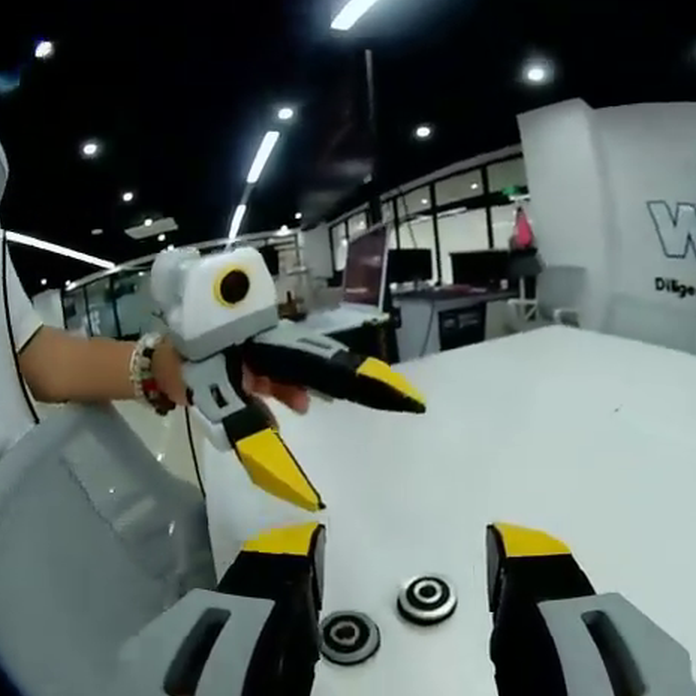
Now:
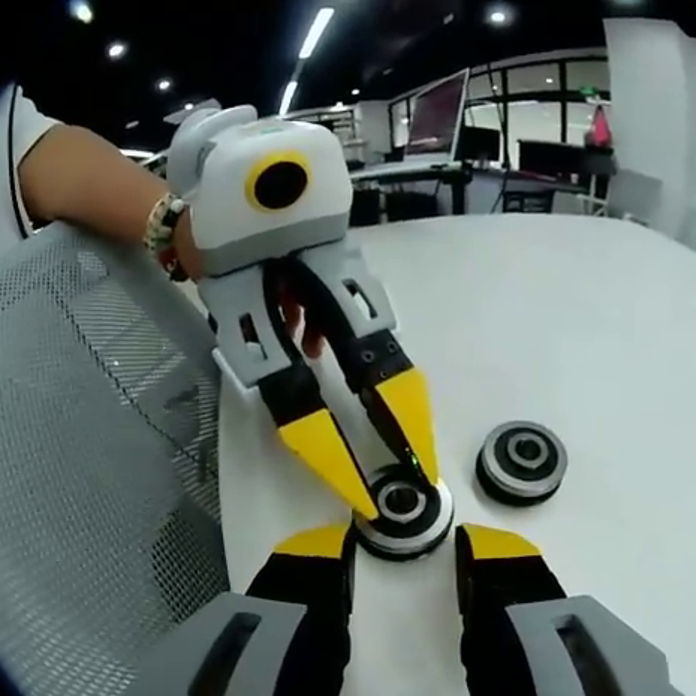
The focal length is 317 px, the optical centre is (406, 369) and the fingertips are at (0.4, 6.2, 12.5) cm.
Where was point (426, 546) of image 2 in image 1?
[365, 655]
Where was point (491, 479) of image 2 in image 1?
[407, 612]
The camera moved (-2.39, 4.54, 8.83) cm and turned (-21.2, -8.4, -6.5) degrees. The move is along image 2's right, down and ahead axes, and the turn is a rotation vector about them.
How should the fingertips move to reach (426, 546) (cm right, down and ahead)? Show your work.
Match in image 1: (365, 655)
Lens distortion: too large to triangulate
Depth ≈ 11.1 cm
Right of the camera ≈ 0.8 cm
Down from the camera ≈ 7.0 cm
Offset = (right, down, depth) - fingertips = (0.8, 7.0, 11.1) - (0.4, 6.2, 12.5) = (0.4, 0.8, -1.4) cm
Between the fingers? yes
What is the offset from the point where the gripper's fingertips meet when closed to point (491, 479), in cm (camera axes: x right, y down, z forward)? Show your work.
Match in image 1: (407, 612)
Lens distortion: too large to triangulate
Depth ≈ 13.2 cm
Right of the camera ≈ 3.8 cm
Down from the camera ≈ 4.9 cm
Offset = (right, down, depth) - fingertips = (3.8, 4.9, 13.2) - (0.4, 6.2, 12.5) = (3.4, -1.3, 0.7) cm
Between the fingers? maybe
